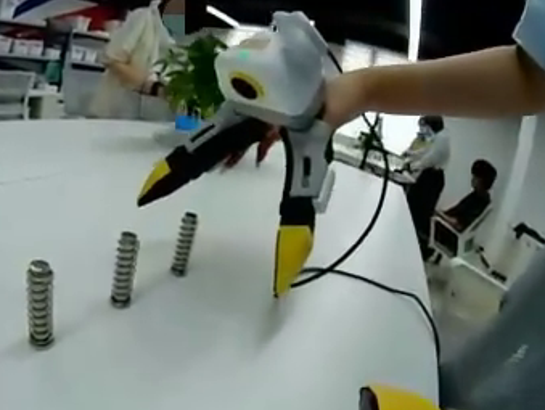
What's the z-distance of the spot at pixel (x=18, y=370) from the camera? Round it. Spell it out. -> thirteen centimetres
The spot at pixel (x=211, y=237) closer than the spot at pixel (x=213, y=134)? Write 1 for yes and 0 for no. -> 0
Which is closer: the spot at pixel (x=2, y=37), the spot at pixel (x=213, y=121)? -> the spot at pixel (x=213, y=121)
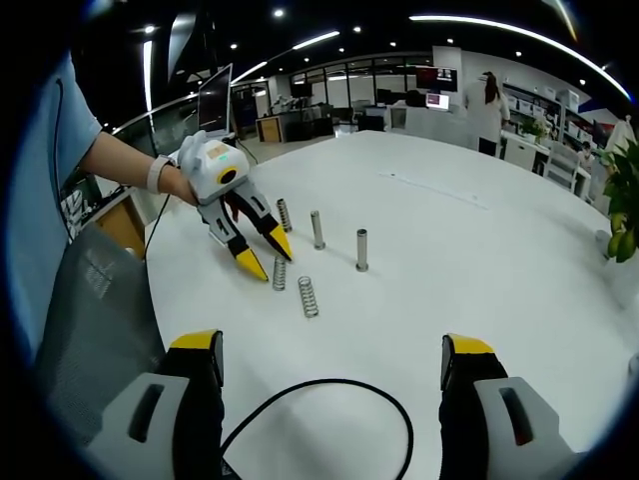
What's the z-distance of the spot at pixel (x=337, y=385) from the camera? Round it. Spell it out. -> sixteen centimetres
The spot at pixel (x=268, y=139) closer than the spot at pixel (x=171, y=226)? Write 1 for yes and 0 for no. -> 0
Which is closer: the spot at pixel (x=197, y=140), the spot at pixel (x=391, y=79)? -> the spot at pixel (x=197, y=140)
